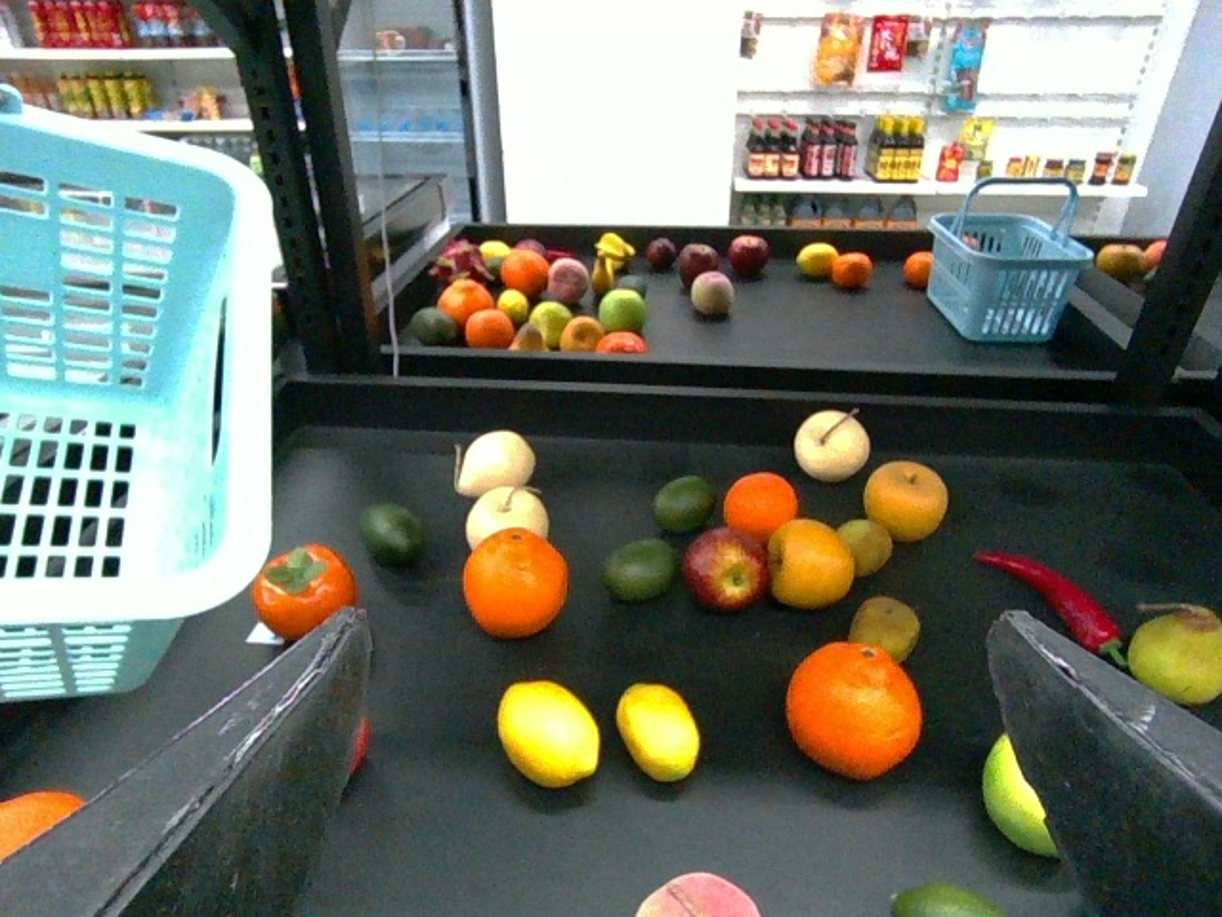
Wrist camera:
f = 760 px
**Question:** Would you say the blue basket or the orange is farther from the camera?
A) the orange B) the blue basket
**Answer:** B)

**Question:** How far from the camera would you say the lemon is?
A) 1148 mm B) 289 mm C) 576 mm
**Answer:** C)

**Question:** Can you estimate how wide the lemon actually is?
A) 36 mm B) 58 mm C) 92 mm
**Answer:** B)

**Question:** i need the depth for the black metal shelf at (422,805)
A) 572 mm B) 992 mm C) 330 mm
**Answer:** A)

**Question:** What's the depth of the similar yellow fruit in this frame?
A) 1145 mm B) 566 mm C) 2316 mm D) 4685 mm
**Answer:** B)

